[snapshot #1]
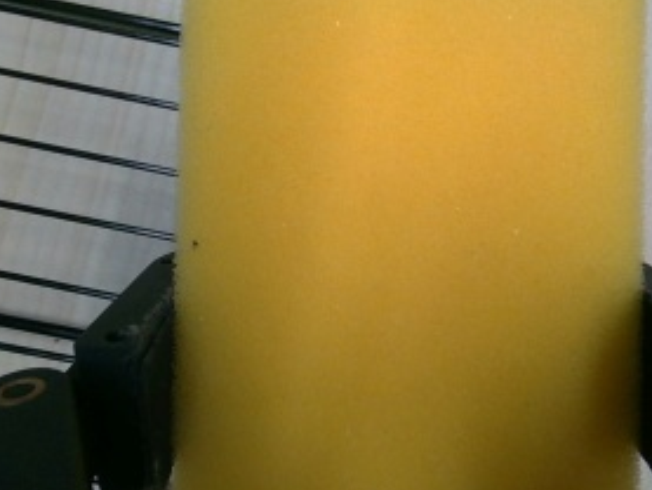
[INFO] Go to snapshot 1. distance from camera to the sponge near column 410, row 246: 6.8 cm
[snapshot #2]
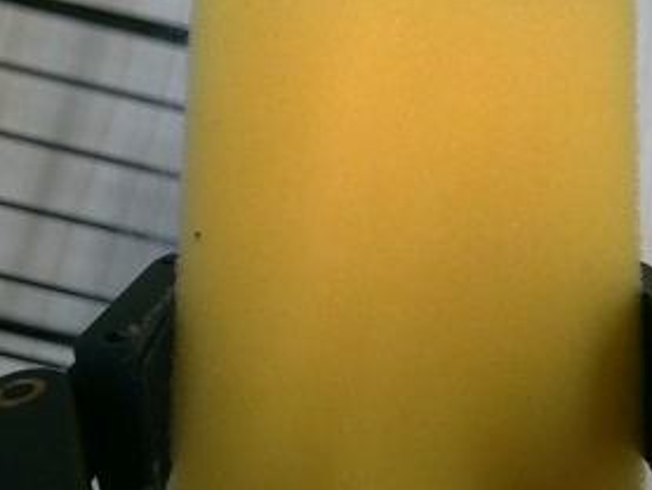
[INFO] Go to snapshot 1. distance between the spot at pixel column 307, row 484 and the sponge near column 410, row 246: 3.6 cm
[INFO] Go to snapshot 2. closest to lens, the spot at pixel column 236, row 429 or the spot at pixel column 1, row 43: The spot at pixel column 236, row 429
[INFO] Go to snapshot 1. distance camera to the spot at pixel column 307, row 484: 7.1 cm
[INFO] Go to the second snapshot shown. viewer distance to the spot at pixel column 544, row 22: 6.9 cm
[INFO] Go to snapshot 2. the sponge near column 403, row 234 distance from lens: 6.9 cm
